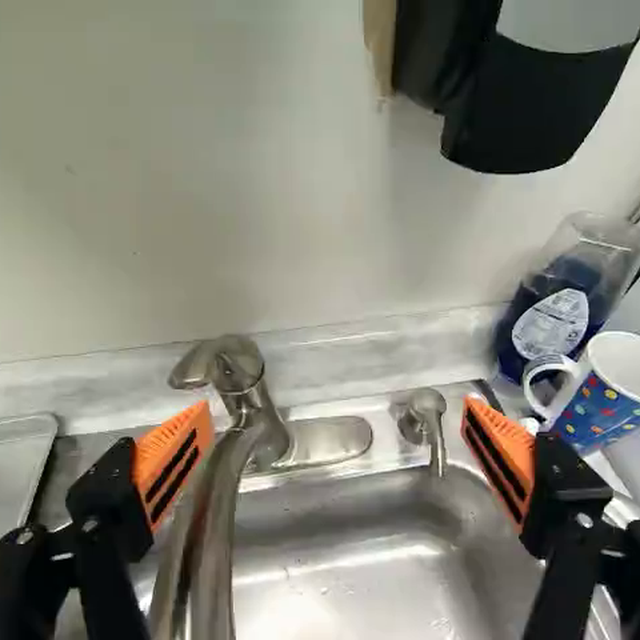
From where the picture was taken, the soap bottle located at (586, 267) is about 294 mm away.
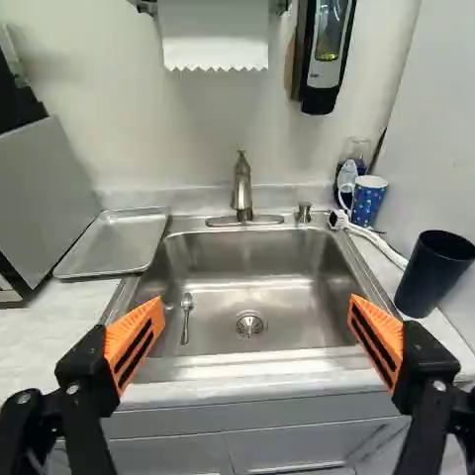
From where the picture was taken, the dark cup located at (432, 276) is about 412 mm away.
